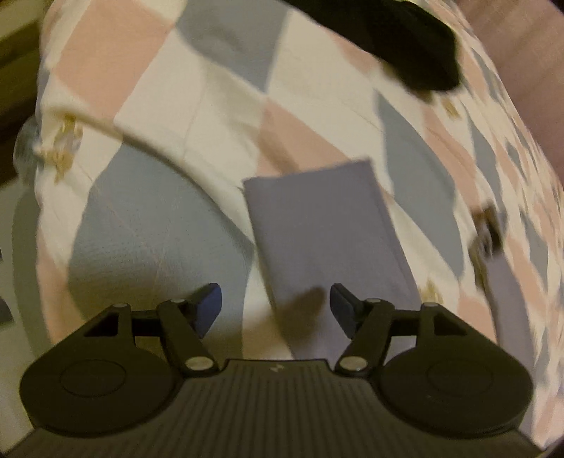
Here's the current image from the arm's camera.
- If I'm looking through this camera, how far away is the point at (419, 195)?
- 215 mm
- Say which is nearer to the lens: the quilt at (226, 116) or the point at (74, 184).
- The point at (74, 184)
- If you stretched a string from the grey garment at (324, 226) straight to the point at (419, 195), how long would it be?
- 111 mm
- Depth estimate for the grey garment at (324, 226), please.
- 172 mm
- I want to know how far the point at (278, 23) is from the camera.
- 194 mm
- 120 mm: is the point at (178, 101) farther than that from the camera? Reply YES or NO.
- YES
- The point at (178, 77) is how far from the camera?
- 170 mm
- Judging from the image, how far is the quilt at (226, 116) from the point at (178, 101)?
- 39 mm
